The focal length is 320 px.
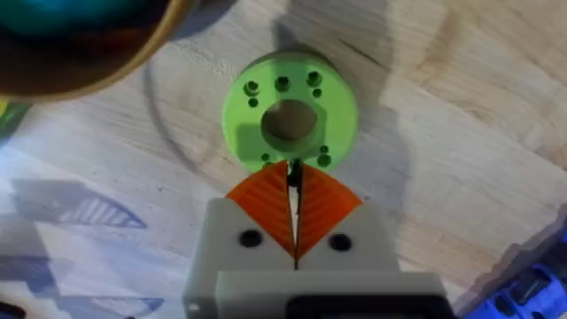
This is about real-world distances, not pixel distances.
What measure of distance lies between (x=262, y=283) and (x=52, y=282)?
309mm

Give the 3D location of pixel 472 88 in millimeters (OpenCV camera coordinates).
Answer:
(124, -45, 217)

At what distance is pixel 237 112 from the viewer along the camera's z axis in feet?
0.67

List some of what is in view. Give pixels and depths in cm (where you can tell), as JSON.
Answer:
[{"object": "screw", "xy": [294, 177]}, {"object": "green disc", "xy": [290, 121], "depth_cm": 22.7}]

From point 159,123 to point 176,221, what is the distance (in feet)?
0.30

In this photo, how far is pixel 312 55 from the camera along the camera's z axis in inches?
7.81

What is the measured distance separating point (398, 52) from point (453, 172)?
0.349 feet

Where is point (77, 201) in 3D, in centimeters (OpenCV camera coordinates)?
(-17.2, 3.8, 26.5)

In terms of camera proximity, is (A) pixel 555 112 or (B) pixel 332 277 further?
(A) pixel 555 112

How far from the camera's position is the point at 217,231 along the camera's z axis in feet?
0.49

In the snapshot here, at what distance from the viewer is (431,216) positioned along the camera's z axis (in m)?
0.27

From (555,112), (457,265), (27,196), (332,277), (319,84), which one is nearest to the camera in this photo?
(332,277)

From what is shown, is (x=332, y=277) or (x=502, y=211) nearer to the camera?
(x=332, y=277)

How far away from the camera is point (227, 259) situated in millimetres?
134

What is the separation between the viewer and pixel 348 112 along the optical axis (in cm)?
20.5

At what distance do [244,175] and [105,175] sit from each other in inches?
4.27

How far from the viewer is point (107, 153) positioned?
243mm

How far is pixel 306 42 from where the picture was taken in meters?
0.20
